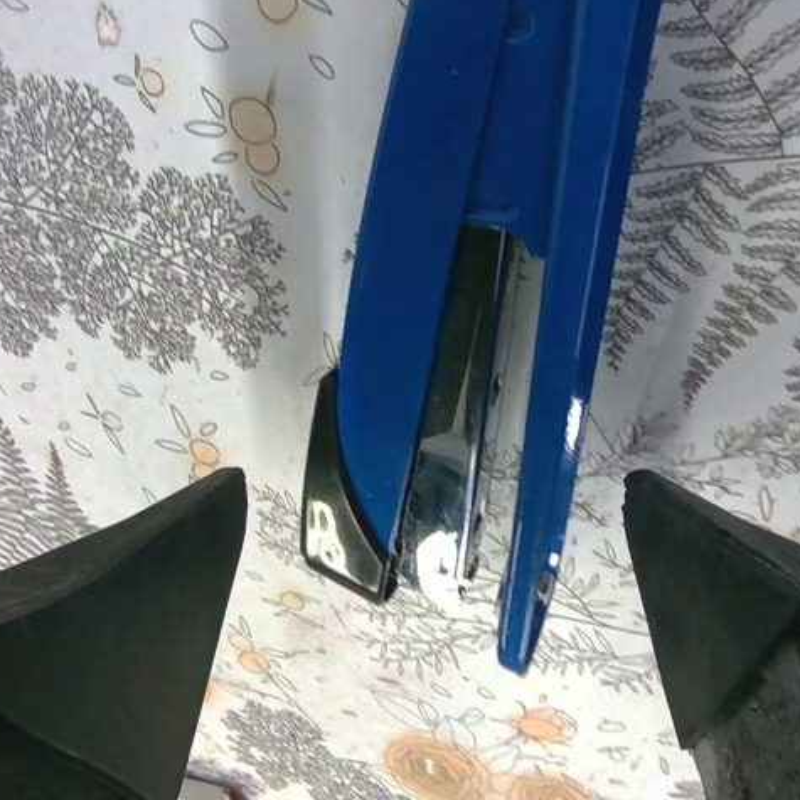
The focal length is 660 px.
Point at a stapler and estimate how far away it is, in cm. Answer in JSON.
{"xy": [511, 117], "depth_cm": 10.1}
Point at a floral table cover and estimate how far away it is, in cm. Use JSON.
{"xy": [130, 169], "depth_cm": 15.5}
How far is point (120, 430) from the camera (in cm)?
19.9
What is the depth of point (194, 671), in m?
0.12
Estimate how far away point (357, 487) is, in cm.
14.0
